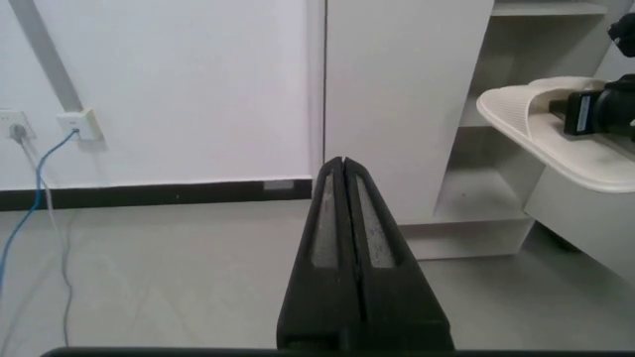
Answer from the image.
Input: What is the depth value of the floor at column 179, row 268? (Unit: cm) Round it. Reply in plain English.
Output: The camera sees the floor at column 179, row 268 at a depth of 65 cm.
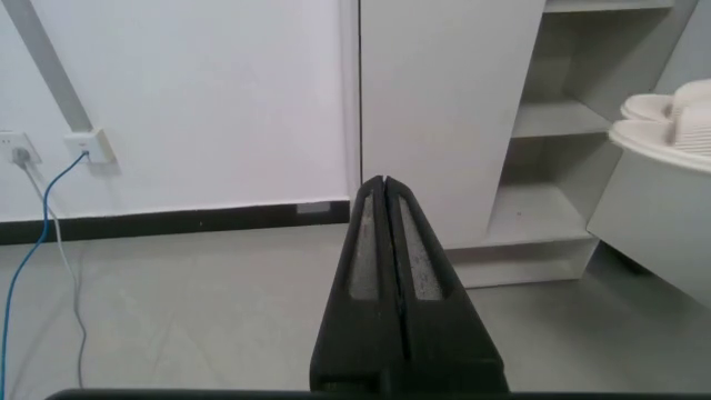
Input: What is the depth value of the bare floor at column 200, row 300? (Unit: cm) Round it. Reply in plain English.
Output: The camera sees the bare floor at column 200, row 300 at a depth of 66 cm.
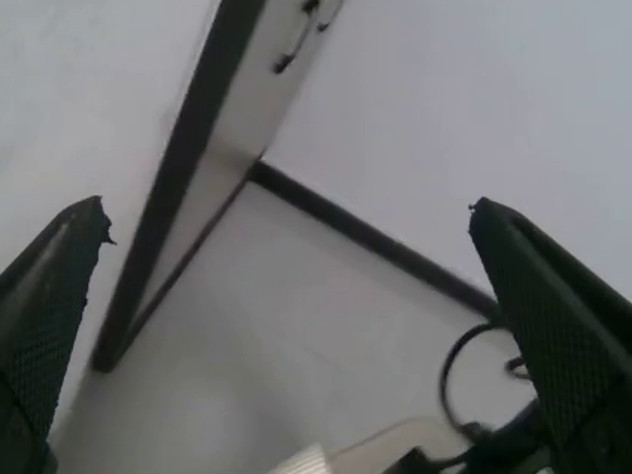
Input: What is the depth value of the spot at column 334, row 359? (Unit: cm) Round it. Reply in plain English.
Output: The camera sees the spot at column 334, row 359 at a depth of 103 cm.
